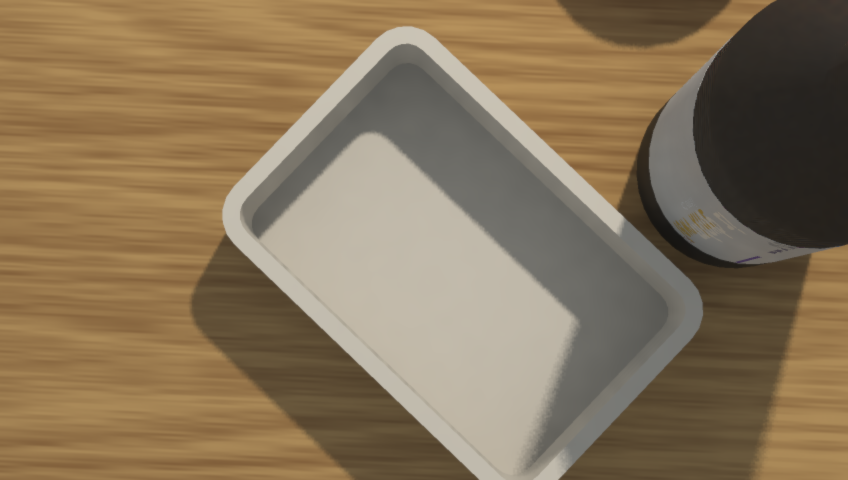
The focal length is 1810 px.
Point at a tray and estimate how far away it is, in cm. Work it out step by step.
Position in the image: (462, 261)
Edges: (304, 113), (620, 413)
Size in the image = √((620 - 304)² + (413 - 113)²) = 436 px
True size ≈ 16.0 cm
Depth = focal length · true size / size in the image = 1810 · 16.0 / 436 = 66.4 cm
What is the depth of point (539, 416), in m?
0.707
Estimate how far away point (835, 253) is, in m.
0.714
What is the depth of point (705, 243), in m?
0.650
